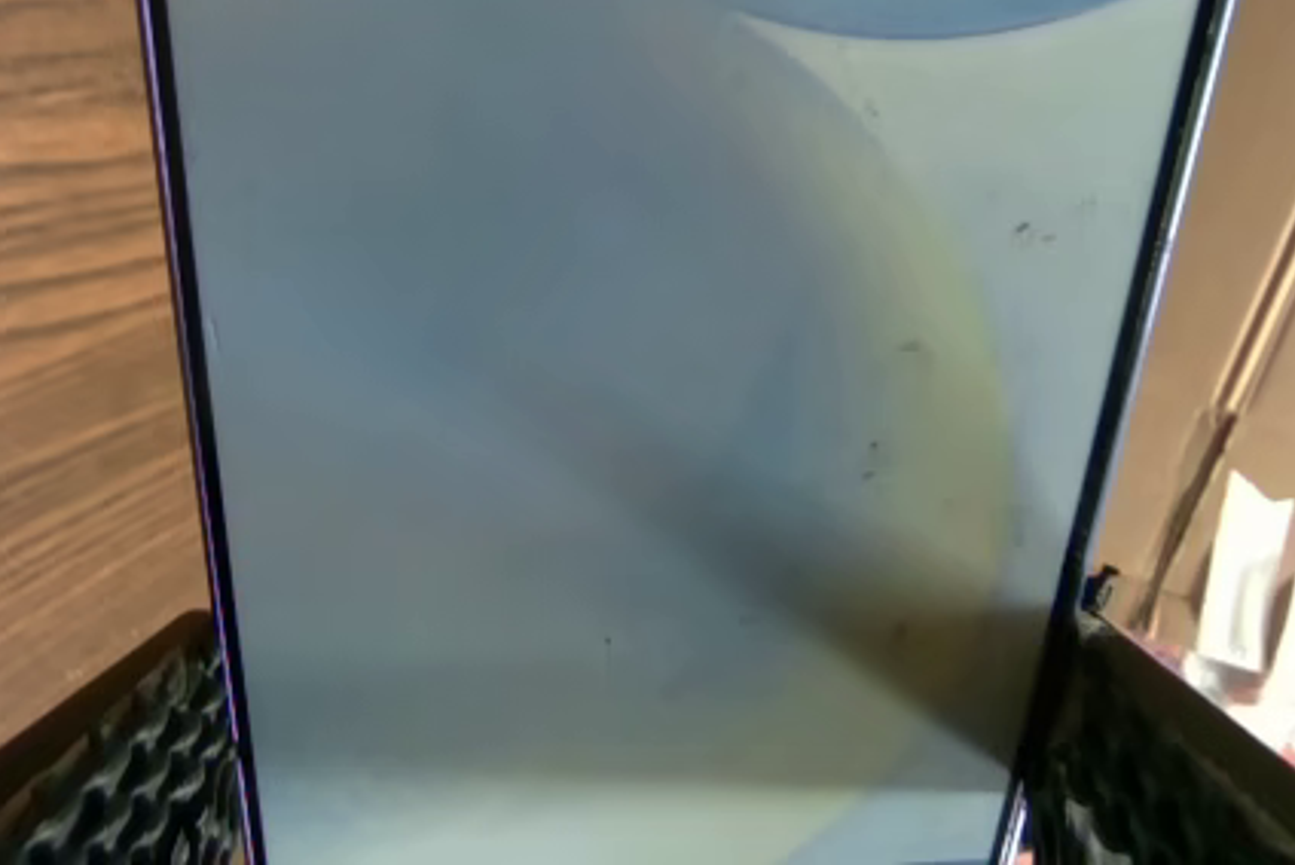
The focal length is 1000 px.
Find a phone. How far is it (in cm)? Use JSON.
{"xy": [685, 65], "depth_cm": 6.8}
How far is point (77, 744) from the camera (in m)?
0.065
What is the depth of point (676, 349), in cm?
7.5
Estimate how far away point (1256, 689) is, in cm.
85.9
